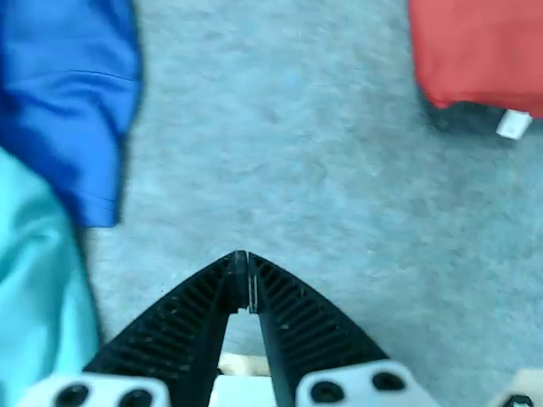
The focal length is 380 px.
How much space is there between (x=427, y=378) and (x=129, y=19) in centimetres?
31.3

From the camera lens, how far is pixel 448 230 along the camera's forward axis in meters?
0.265

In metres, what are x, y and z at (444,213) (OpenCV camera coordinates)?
(0.124, 0.010, 0.264)

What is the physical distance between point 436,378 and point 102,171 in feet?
0.891

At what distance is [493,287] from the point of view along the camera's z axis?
271 millimetres

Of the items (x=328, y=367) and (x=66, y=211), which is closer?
(x=328, y=367)

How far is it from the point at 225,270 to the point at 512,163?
9.12 inches

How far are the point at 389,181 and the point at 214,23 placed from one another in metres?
0.154

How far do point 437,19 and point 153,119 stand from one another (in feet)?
0.587

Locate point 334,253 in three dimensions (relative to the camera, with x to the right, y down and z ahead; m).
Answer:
(0.050, 0.037, 0.267)

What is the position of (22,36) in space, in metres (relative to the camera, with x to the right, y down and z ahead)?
(-0.138, -0.094, 0.223)

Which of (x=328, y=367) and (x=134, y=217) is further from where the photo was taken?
(x=134, y=217)

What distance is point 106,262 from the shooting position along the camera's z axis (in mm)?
267

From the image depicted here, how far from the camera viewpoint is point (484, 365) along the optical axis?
10.86 inches

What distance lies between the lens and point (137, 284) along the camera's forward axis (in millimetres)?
268

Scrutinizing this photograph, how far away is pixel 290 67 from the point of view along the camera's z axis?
0.250 metres

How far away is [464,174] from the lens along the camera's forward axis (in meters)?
0.261

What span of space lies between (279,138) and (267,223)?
5.8 centimetres

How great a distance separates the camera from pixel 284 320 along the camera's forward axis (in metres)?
0.096

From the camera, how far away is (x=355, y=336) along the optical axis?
0.089 m

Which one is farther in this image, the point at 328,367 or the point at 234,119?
the point at 234,119
